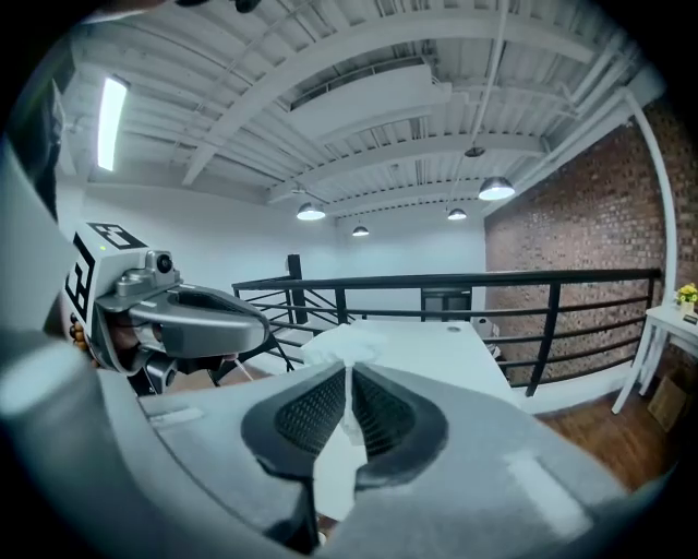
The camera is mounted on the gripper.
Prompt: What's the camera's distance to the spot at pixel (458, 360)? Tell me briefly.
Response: Along the camera's viewing axis, the spot at pixel (458, 360) is 0.439 metres out.

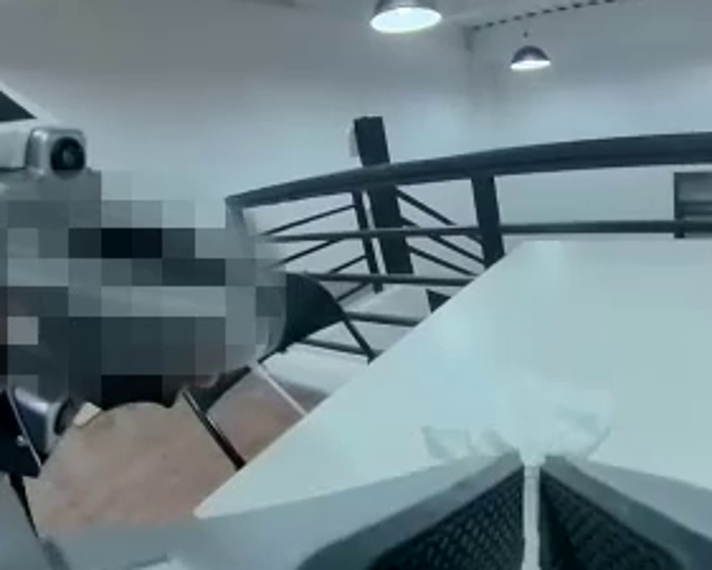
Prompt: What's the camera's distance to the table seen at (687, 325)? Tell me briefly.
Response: Along the camera's viewing axis, the table seen at (687, 325) is 0.339 metres out.

